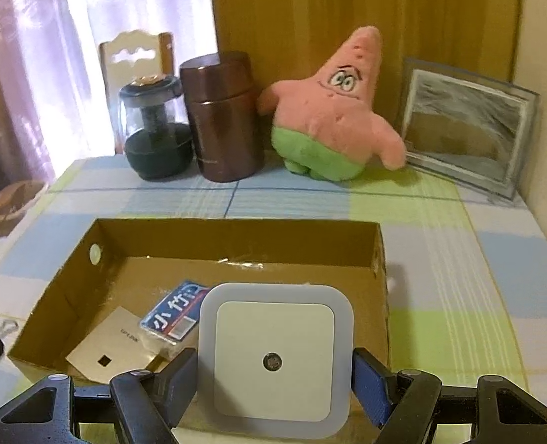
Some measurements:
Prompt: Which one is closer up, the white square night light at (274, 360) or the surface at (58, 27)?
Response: The white square night light at (274, 360).

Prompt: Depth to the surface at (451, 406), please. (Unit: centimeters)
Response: Approximately 7.8cm.

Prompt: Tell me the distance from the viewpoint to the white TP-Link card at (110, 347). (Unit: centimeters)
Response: Approximately 34.5cm.

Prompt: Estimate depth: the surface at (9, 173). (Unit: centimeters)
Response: Approximately 187.0cm.

